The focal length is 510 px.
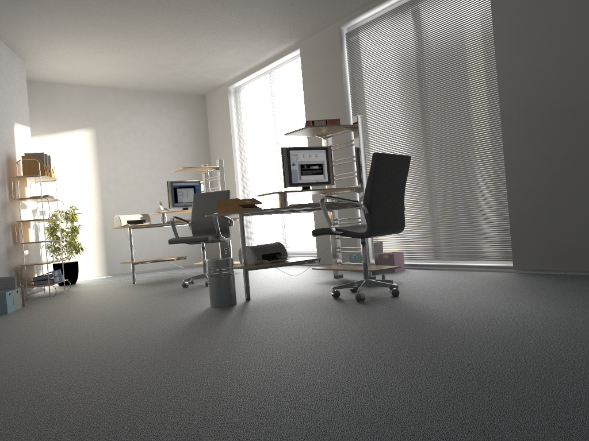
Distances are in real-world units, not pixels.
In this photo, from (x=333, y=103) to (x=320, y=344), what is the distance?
438 cm

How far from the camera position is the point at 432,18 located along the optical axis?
5153mm

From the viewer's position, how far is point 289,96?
7395 millimetres

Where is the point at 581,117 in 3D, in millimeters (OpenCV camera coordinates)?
(2256, -811, 4005)

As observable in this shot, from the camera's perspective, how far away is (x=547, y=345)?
2155mm

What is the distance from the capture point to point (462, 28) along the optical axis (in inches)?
193

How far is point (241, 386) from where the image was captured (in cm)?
194

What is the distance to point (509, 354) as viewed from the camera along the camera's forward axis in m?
2.08

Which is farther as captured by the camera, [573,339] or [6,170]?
[6,170]

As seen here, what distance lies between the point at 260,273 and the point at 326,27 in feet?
10.4

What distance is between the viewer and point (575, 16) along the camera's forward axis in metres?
3.99

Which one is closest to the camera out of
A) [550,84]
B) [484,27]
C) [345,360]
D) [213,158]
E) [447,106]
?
[345,360]

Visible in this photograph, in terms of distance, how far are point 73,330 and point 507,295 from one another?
9.64ft

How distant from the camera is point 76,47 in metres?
6.32

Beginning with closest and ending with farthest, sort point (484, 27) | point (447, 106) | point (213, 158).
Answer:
1. point (484, 27)
2. point (447, 106)
3. point (213, 158)

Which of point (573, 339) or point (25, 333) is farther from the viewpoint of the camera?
point (25, 333)

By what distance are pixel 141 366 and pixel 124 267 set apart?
239 inches

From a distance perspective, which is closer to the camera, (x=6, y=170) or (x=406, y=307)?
(x=406, y=307)

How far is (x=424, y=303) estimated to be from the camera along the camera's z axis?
11.1 feet

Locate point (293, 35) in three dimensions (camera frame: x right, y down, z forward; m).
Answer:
(-0.01, -2.37, 6.53)

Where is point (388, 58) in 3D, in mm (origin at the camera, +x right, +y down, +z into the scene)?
(1045, -1798, 5665)

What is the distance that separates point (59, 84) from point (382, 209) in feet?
19.9

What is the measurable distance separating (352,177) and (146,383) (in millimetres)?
3280
